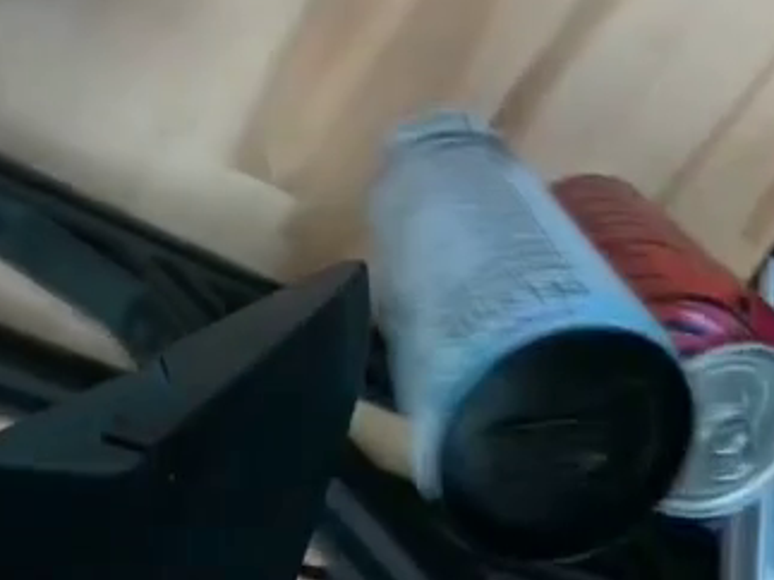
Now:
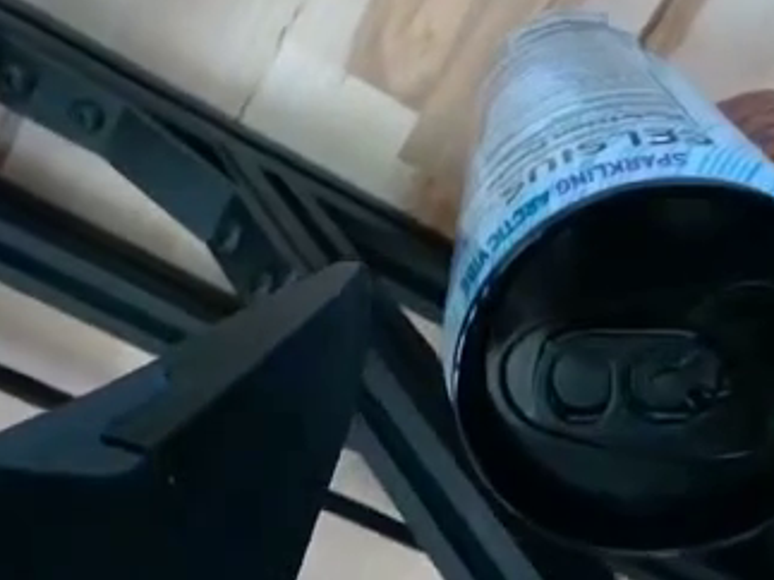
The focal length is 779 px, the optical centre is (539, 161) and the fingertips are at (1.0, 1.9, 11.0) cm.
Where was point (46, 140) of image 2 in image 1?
out of view
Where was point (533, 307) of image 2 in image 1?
[484, 414]
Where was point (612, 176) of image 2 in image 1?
[533, 326]
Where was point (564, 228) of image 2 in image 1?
[503, 364]
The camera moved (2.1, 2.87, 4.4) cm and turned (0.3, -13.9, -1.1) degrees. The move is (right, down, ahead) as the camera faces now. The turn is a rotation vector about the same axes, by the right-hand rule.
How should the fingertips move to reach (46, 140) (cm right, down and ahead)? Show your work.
Same point in image 1: out of view, so can't triangulate
Estimated depth: about 24.1 cm
Right of the camera: about -15.4 cm
Down from the camera: about -0.7 cm
Offset = (right, down, depth) - fingertips = (-15.4, -0.7, 24.1) - (1.0, 1.9, 11.0) = (-16.4, -2.6, 13.1) cm
Would closing now pinch that exact spot? no
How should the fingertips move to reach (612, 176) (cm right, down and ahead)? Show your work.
Same point in image 1: (533, 326)
Lens distortion: small
With the camera's turn undone = (533, 326) rotated by (-0.3, 13.9, 1.1) degrees = (722, 337)
Shift in y = 337 - 176 = 161 px
Pixels from centre = 337 - 161 = 176 px
Depth = (focal length * move down - pixels from centre * move ahead) / shift = (779 * 2.87 - 176 * 4.4) / 161 = (2235.73 - 774.4) / 161 = 1461.33 / 161 = 9.1 cm
Right of the camera = (x - centre x) * depth / focal length = (612 - 539) * 9.1 / 779 = 0.9 cm
Down from the camera = (y - centre y) * depth / focal length = (176 - 161) * 9.1 / 779 = 0.2 cm
Offset = (right, down, depth) - fingertips = (0.9, 0.2, 9.1) - (1.0, 1.9, 11.0) = (-0.1, -1.7, -1.9) cm
Would closing now pinch that exact spot? no
